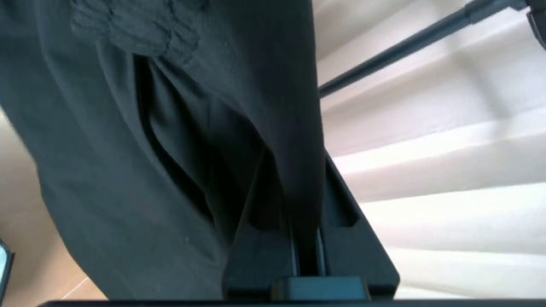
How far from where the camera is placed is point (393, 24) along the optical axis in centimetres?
50.5

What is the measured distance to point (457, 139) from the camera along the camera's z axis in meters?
0.555

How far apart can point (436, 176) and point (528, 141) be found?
18.3 cm

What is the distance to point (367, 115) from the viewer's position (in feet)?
2.187

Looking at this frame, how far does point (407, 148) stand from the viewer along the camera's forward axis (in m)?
0.640

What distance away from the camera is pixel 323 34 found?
0.601 meters

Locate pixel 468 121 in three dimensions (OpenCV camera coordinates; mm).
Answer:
(380, -58, 523)

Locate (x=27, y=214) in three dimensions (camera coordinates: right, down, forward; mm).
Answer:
(-773, 199, 860)

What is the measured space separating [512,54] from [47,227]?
49.90 inches

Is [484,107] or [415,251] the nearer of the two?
[484,107]

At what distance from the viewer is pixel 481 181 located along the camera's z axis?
1.871 feet

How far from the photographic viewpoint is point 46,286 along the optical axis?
864mm

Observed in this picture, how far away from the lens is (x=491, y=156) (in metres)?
0.533

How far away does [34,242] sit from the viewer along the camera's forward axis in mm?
855

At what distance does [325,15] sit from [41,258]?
1088 millimetres

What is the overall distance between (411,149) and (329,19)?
34.4 centimetres

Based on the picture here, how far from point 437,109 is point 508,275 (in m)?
0.450

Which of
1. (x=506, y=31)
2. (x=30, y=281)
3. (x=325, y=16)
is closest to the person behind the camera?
(x=506, y=31)

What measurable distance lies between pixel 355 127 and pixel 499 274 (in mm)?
492

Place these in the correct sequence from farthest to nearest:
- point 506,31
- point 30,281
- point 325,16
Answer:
point 30,281 → point 325,16 → point 506,31

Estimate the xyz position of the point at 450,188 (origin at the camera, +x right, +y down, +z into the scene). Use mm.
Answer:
(408, 82, 622)

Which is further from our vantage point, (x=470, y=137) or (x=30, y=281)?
(x=30, y=281)

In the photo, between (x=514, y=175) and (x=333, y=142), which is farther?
(x=333, y=142)
